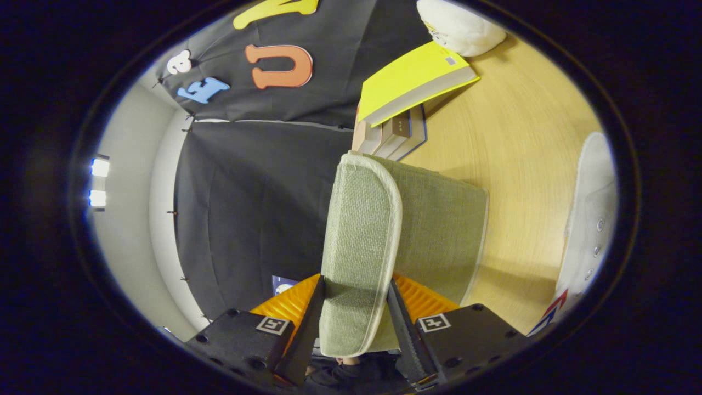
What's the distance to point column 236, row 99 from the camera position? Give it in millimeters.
Roughly 597 mm.

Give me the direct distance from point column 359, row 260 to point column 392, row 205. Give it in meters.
Roughly 0.050 m.

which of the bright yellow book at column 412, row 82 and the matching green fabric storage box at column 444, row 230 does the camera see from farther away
The bright yellow book.

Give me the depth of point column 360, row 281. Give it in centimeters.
Roughly 11.7 cm.

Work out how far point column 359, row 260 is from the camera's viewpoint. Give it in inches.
Roughly 4.7 in.

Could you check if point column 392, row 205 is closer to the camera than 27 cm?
Yes.

